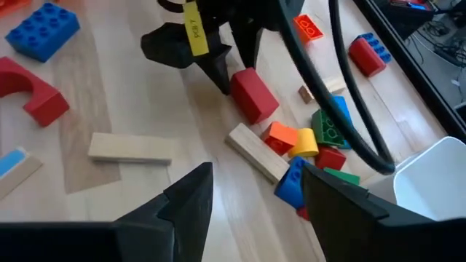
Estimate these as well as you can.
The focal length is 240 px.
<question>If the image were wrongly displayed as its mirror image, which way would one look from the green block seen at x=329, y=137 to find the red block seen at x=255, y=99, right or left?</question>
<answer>right</answer>
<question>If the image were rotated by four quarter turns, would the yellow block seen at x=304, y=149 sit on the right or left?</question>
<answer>right</answer>
